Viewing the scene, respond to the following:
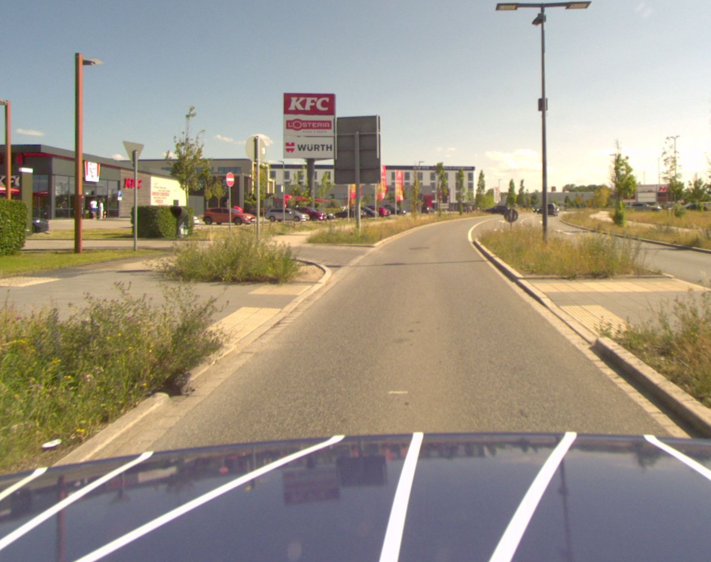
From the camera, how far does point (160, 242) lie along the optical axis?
64.9 feet

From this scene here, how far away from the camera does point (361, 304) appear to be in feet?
26.4

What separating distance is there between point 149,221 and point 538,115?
16.4 m

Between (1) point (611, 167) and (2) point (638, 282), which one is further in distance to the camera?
(1) point (611, 167)

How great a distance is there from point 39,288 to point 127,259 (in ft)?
13.9

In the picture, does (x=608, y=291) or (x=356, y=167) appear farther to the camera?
(x=356, y=167)

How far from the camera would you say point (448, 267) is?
38.7ft

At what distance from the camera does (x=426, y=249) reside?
1681 cm

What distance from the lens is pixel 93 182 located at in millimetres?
48446

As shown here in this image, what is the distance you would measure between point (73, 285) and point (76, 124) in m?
6.83

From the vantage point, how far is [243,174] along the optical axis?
75590 mm

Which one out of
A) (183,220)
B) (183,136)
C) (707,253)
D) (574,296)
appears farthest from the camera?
(183,136)

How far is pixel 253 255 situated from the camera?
9.27 meters

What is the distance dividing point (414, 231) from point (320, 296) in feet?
65.5

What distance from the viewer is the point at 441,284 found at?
955cm

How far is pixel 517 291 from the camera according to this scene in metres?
8.31

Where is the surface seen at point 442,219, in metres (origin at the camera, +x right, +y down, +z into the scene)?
(8.85, -5.97, 43.25)

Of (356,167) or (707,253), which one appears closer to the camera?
(707,253)

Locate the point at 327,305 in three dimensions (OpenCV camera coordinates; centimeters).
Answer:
(-41, 39, 810)

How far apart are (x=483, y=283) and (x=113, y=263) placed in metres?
9.39

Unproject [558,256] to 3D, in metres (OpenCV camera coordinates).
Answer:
(4.87, -0.54, 10.22)

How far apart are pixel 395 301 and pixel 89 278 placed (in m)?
6.80

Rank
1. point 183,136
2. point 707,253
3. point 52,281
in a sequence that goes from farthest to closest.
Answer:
point 183,136
point 707,253
point 52,281
